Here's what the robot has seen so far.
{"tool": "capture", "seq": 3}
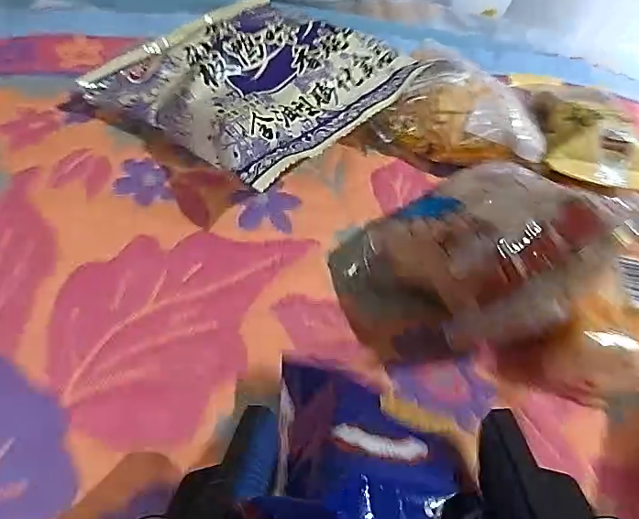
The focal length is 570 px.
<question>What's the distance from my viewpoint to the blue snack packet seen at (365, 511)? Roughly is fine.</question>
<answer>The photo places the blue snack packet seen at (365, 511) at a depth of 91 mm.</answer>
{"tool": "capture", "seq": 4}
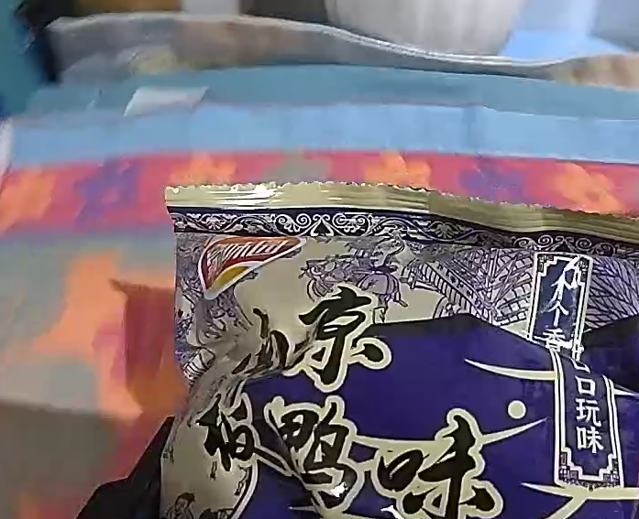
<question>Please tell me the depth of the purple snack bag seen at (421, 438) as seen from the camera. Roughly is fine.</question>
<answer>The camera is separated from the purple snack bag seen at (421, 438) by 79 mm.</answer>
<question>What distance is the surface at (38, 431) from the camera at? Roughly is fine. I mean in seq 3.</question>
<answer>Relative to the camera, the surface at (38, 431) sits at a depth of 145 mm.</answer>
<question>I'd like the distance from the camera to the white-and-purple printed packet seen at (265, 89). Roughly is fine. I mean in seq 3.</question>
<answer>The distance from the camera to the white-and-purple printed packet seen at (265, 89) comes out to 226 mm.</answer>
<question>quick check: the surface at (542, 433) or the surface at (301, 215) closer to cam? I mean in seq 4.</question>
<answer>Of the two, the surface at (542, 433) and the surface at (301, 215), the one nearest the camera is the surface at (542, 433).</answer>
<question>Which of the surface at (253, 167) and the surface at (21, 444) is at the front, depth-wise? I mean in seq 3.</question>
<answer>Out of the surface at (253, 167) and the surface at (21, 444), closest to the camera is the surface at (21, 444).</answer>
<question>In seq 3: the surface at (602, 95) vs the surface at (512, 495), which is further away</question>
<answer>Comparing the surface at (602, 95) with the surface at (512, 495), the object at greater depth is the surface at (602, 95).</answer>
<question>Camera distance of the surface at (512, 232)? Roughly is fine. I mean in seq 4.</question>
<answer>From the look of it, the surface at (512, 232) is 98 mm from the camera.</answer>
